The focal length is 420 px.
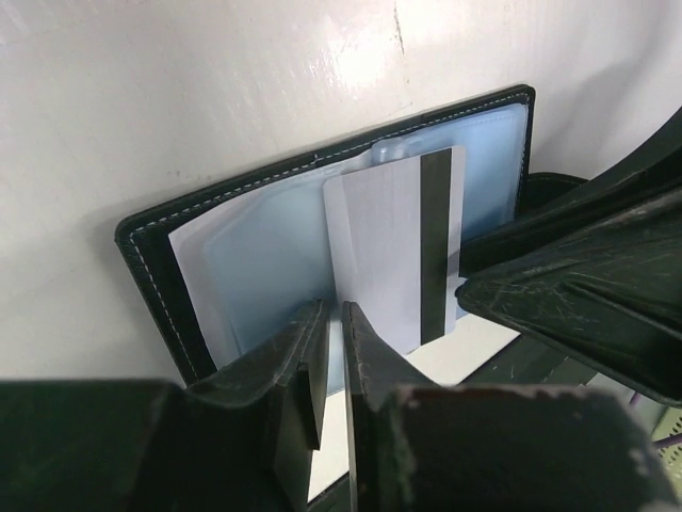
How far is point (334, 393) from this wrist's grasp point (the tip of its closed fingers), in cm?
4.8

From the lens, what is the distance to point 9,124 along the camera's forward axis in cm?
8.4

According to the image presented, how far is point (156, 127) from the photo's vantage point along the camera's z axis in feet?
0.33

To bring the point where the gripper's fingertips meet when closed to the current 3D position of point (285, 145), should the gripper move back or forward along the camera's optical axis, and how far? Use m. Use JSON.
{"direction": "back", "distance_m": 0.031}

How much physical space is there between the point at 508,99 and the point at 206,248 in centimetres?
12.2

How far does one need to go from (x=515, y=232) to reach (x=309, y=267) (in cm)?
8.3

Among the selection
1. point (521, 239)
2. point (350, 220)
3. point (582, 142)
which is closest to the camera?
point (350, 220)

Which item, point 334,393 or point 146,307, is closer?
point 146,307

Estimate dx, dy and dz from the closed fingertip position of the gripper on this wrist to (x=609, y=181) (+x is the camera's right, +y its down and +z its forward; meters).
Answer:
(0.103, -0.045, 0.005)

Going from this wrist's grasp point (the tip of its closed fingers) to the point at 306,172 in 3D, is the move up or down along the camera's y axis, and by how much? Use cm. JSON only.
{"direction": "up", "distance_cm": 4.2}

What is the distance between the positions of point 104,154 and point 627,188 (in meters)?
0.17

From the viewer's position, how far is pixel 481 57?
0.14 m

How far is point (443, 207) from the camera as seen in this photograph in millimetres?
153

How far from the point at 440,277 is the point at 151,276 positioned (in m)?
0.11

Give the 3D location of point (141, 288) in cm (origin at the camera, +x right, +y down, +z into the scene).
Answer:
(-5.4, 0.7, 10.9)

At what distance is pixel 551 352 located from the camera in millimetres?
296

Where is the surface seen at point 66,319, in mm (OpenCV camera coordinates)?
(-72, 15, 107)

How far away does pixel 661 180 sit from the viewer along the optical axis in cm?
14.5

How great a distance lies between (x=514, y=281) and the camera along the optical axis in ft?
0.46

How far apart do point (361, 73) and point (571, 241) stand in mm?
87

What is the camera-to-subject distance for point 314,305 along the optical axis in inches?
5.21

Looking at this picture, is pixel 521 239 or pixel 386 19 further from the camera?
pixel 521 239

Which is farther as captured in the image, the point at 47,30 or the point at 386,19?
the point at 386,19

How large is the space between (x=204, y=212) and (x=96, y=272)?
0.03 m

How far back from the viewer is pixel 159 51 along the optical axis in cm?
9.3

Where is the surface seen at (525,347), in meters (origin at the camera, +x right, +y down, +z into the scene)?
(0.118, 0.057, 0.271)

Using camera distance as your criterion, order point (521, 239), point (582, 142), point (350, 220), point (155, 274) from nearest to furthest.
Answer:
point (155, 274)
point (350, 220)
point (521, 239)
point (582, 142)
